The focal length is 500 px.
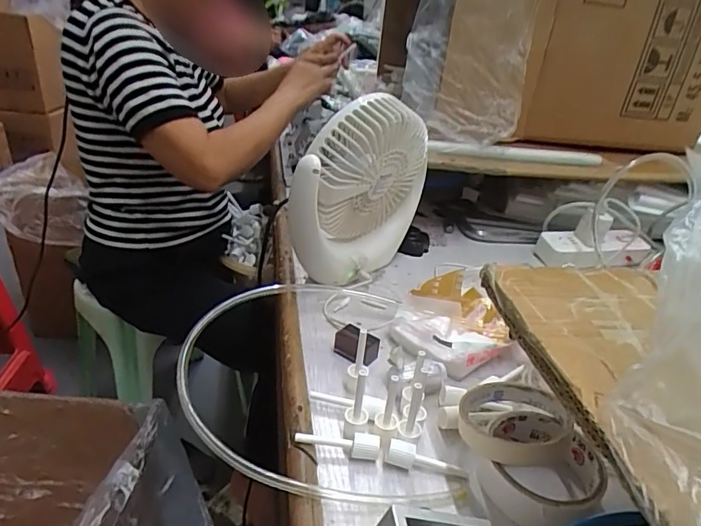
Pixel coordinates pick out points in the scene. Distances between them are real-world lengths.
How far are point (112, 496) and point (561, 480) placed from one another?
510mm

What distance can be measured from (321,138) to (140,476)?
0.48 meters

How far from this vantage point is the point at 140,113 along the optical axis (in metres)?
0.69

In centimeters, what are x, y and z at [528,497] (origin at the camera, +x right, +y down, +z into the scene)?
(12.0, 15.8, 33.9)

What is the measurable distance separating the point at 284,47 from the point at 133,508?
2366mm

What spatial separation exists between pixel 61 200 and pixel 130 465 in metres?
0.91

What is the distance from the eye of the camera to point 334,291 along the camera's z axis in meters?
0.56

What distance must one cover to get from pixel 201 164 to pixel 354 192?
0.26 m

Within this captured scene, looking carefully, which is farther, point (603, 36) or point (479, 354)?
point (603, 36)

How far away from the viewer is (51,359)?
1.53m

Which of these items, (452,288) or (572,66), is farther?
(572,66)

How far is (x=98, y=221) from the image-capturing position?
870mm

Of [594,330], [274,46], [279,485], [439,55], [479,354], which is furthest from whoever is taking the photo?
[274,46]

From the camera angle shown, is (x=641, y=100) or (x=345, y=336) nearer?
(x=345, y=336)

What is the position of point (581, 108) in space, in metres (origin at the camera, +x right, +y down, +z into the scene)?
(0.347, -0.233, 0.758)

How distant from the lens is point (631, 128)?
0.80 metres

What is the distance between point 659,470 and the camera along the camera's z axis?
20.1 centimetres

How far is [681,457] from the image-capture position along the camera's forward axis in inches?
7.84

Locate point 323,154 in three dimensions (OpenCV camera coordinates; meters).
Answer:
(-0.027, -0.110, 0.511)

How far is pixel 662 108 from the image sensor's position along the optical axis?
78.5 cm

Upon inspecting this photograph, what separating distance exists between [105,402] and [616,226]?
2.637 feet

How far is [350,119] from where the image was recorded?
50.6 centimetres

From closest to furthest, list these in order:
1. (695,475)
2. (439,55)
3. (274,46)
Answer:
(695,475), (439,55), (274,46)
